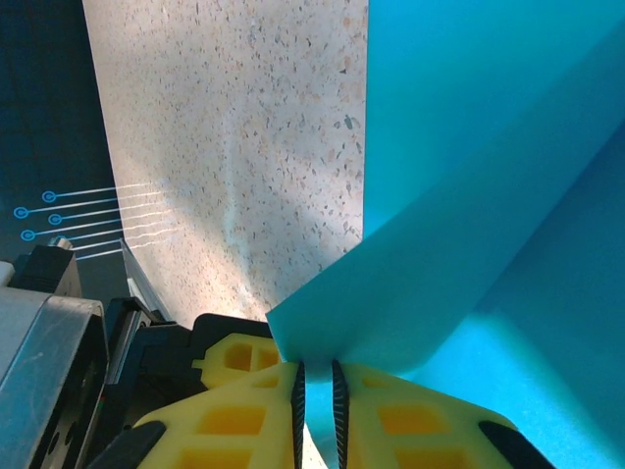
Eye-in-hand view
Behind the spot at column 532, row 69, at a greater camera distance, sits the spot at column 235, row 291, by 6.6 inches.
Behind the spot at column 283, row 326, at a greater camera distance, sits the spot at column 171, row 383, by 1.9 inches.
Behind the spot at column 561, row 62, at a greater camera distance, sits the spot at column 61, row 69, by 17.7 inches.
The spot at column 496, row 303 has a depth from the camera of 3.8 inches.
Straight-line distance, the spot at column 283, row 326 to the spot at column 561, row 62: 3.1 inches.
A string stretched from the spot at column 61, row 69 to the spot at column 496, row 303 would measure 24.7 inches.
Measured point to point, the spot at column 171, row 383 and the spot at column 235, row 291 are 4.6 inches apart.
